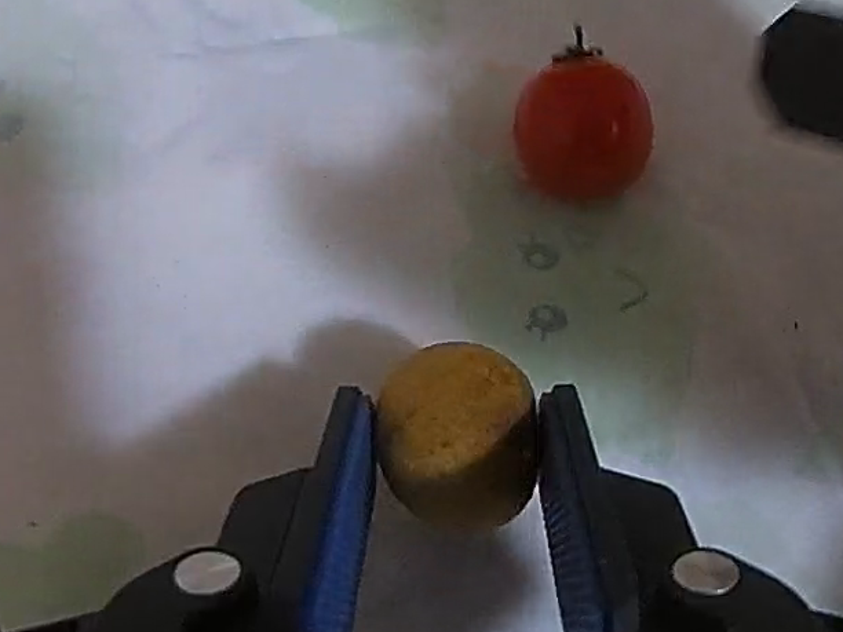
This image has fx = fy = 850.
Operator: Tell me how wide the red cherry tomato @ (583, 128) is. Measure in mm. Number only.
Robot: 29
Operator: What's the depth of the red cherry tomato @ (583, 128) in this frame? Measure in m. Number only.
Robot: 0.162
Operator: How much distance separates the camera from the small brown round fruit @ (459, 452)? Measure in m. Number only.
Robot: 0.114
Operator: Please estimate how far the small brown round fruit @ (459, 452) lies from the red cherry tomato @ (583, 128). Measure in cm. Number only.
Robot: 7.2
